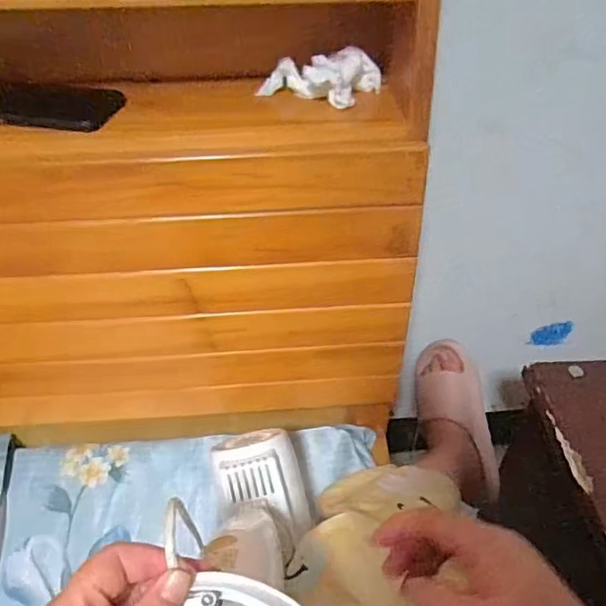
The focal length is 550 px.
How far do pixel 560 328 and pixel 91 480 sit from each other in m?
0.780

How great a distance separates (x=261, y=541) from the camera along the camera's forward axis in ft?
1.398

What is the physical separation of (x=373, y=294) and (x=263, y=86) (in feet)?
0.812

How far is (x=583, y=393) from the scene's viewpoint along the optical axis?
0.666m

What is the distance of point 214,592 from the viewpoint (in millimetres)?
290

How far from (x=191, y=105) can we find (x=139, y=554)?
43.4 centimetres

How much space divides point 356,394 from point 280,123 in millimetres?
340

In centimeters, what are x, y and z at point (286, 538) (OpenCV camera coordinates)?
(-1.6, 23.0, 53.2)

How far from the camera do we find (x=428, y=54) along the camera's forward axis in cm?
48.3

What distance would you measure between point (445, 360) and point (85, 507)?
52.1cm

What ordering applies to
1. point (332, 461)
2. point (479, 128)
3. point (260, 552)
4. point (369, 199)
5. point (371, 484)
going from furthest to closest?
1. point (479, 128)
2. point (332, 461)
3. point (371, 484)
4. point (369, 199)
5. point (260, 552)

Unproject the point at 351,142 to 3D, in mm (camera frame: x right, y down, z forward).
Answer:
(47, -154, 525)

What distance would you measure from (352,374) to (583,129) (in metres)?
0.512

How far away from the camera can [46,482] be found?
2.300 feet

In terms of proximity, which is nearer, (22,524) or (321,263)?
(321,263)

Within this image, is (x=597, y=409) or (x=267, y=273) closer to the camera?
(x=267, y=273)

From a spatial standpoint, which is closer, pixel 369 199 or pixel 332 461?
pixel 369 199

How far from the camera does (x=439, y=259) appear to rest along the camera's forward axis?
3.367ft

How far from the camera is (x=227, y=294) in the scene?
22.81 inches

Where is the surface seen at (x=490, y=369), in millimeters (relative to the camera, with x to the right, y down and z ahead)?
(358, 126, 1042)

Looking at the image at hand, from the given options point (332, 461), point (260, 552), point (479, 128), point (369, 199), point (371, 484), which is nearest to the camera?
point (260, 552)

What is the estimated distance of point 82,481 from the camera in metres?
0.700

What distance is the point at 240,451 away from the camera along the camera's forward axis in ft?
1.904
